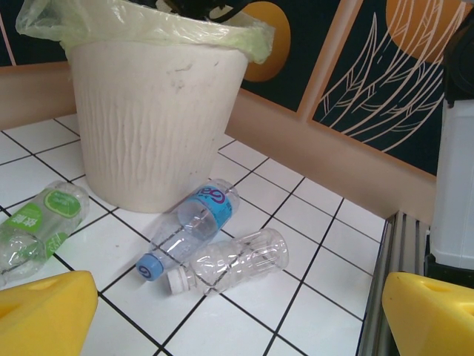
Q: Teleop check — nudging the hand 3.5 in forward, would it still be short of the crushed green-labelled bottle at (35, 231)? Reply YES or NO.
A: YES.
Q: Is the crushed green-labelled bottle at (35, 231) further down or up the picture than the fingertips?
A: Up.
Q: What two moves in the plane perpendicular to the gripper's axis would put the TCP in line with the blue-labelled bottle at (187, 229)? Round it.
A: Left 3 in, then down 7 in.
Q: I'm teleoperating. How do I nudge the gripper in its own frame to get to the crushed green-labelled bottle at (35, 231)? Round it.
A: Left 9 in, then down 5 in, then forward 8 in.
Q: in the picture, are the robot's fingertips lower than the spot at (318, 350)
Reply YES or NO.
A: NO.
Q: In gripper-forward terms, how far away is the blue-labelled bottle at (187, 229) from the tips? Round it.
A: Approx. 11 in.
